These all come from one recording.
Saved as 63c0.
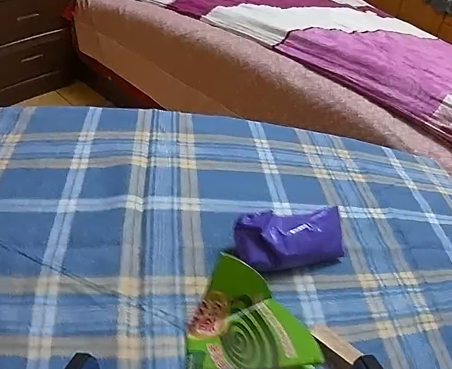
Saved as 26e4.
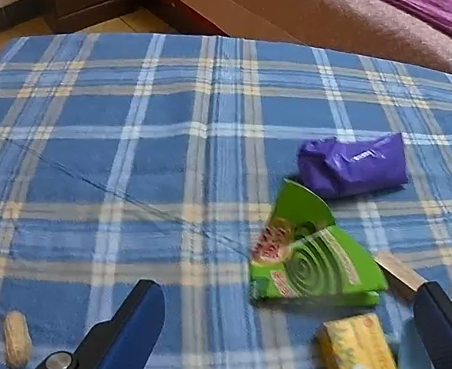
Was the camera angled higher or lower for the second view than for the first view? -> Lower.
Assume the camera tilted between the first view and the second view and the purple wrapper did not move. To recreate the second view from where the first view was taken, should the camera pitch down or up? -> Down.
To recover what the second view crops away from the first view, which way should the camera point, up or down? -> Up.
